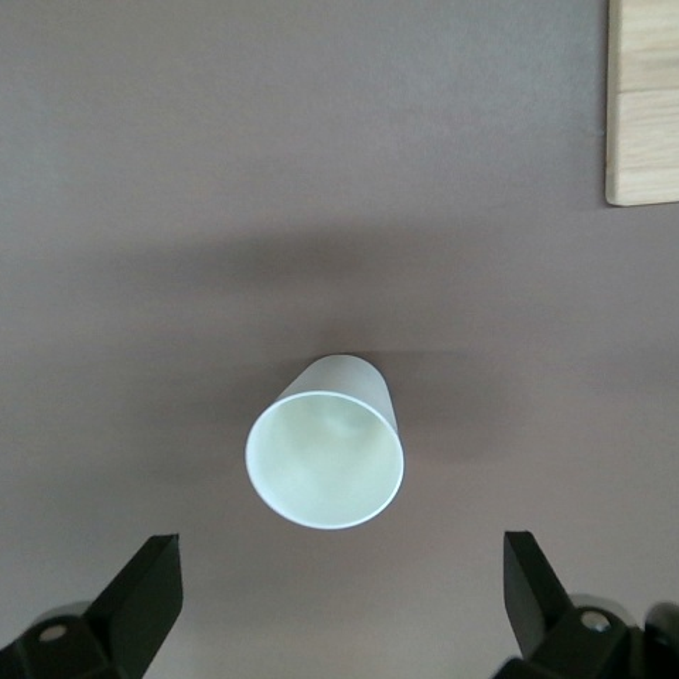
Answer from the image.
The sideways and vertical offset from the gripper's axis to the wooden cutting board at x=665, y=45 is 5.9in right and 7.5in up.
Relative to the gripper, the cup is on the left.
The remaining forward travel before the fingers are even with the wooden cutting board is 4.7in.
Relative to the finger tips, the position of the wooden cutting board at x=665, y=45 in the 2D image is higher.
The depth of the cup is 13.1in.
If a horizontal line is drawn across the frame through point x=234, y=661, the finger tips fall above it.
